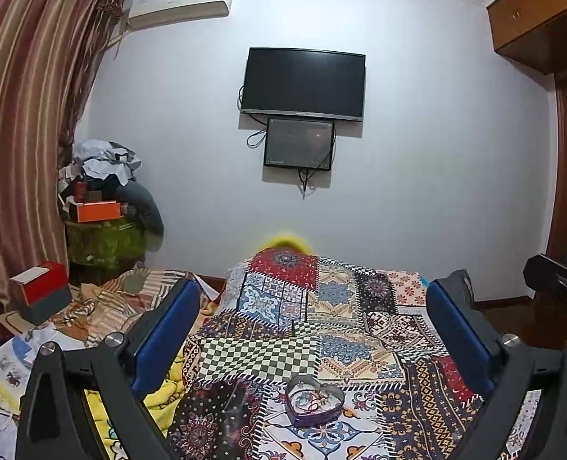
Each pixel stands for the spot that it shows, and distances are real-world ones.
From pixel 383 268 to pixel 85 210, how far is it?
6.100 feet

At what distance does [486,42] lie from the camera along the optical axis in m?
1.273

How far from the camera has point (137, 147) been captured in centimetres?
169.6

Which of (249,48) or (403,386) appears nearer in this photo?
(403,386)

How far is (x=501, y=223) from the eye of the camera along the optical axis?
156.0cm

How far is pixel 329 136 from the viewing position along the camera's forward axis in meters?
1.505

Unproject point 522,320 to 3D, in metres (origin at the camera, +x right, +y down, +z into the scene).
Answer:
(1.799, 0.773, 1.459)

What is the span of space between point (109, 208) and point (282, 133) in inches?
43.49

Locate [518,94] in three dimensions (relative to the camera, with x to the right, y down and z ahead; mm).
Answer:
(1758, -996, 1330)

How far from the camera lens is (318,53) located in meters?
1.403

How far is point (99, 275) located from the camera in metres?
1.442

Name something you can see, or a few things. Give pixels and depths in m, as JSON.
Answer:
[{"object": "TV", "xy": [303, 83], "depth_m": 1.454}, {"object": "purple heart-shaped jewelry box", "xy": [315, 405], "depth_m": 0.386}, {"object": "patchwork blanket", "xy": [335, 319], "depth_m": 0.810}]

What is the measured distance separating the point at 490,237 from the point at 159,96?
255.6 cm

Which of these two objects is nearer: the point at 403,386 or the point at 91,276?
the point at 403,386

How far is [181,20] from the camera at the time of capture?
4.853 feet

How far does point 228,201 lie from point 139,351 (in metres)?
1.682

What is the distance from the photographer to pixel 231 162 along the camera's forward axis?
1.663 meters
